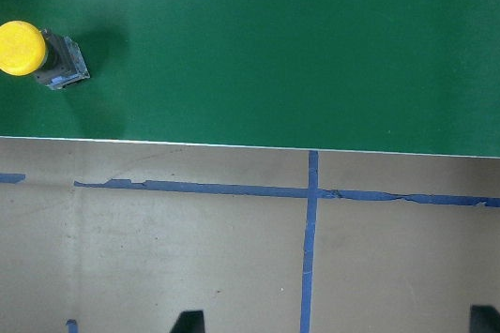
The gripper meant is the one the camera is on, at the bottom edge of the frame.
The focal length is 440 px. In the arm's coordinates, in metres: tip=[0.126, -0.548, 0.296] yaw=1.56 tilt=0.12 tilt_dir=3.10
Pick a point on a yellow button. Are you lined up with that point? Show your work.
Yellow button: at (22, 40)
Spot straight below the gripper: (313, 217)
Offset right in the image: about -0.212 m
Offset up in the image: about 0.151 m
Image right, in the arm's axes = (cos(yaw), sin(yaw)) = (cos(1.56), sin(1.56)) = (0.011, 1.000)
Image up, in the arm's axes = (-sin(yaw), cos(yaw)) = (-1.000, 0.011)
Move = offset right * image right + offset up * image up = -0.212 * (0.011, 1.000) + 0.151 * (-1.000, 0.011) = (-0.153, -0.210) m
New position = tip + move = (0.126, -0.548) + (-0.153, -0.210) = (-0.027, -0.758) m
Length of the move = sqrt((-0.153)^2 + (-0.210)^2) = 0.260 m
Lined up (within 0.02 m)? 0.260 >= 0.02, so no
